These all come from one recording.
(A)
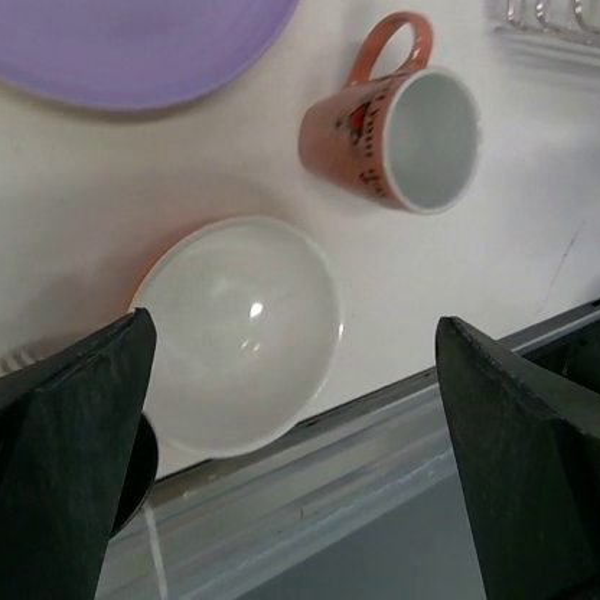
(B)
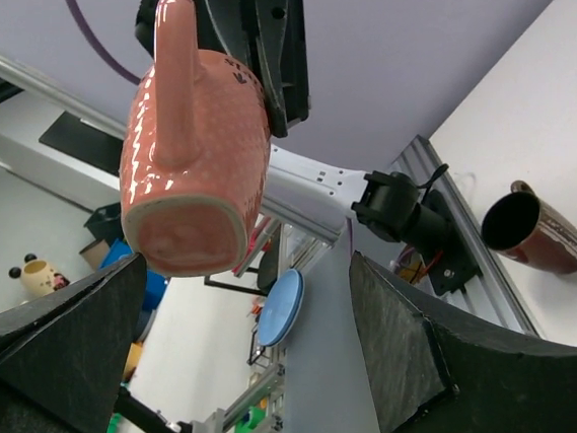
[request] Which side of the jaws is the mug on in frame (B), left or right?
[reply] right
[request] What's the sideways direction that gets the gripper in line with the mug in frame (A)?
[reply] right
